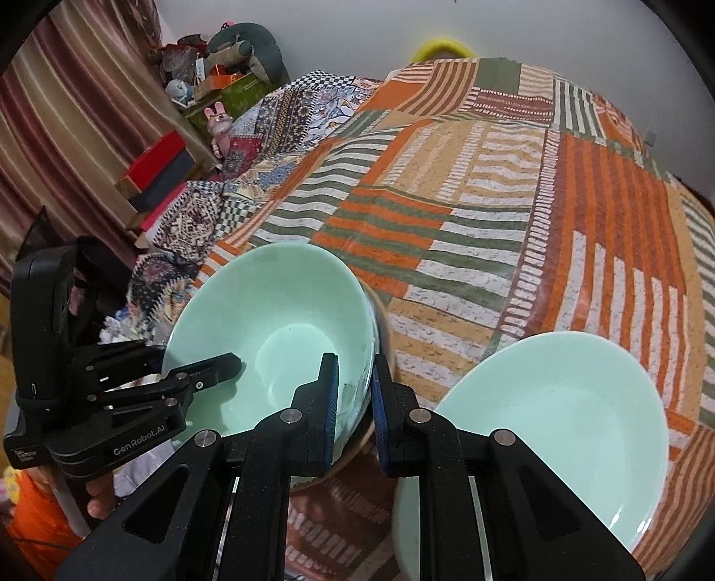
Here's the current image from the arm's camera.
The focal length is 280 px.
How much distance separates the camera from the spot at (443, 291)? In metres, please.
~0.172 metres
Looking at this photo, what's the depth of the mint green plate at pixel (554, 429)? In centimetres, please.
~10.4 centimetres
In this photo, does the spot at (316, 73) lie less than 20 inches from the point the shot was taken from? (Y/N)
N
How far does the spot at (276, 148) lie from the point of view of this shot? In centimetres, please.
~63.8 centimetres
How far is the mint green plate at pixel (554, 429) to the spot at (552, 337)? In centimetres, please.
~5.0 centimetres
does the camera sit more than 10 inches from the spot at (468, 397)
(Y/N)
N
